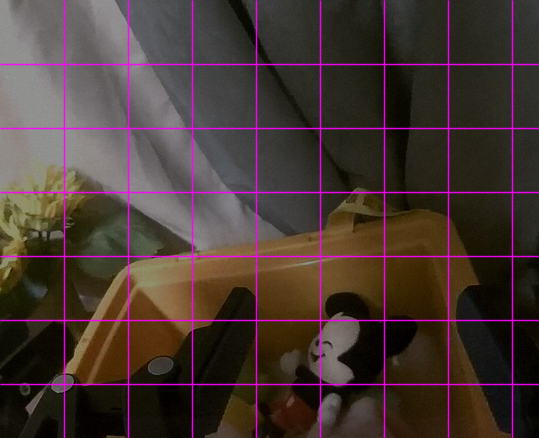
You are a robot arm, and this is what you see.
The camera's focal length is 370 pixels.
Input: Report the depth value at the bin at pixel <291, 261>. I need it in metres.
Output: The camera is 0.280 m from the bin at pixel <291, 261>.
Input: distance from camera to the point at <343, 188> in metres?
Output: Looks like 0.298 m.
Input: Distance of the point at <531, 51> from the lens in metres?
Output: I'd say 0.155 m.
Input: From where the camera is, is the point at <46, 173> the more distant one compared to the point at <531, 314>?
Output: yes
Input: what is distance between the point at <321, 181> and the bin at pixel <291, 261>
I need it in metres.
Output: It's about 0.068 m.
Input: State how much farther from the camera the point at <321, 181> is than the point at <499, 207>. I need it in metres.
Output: Something like 0.062 m.
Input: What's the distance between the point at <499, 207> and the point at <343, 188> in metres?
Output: Around 0.127 m.
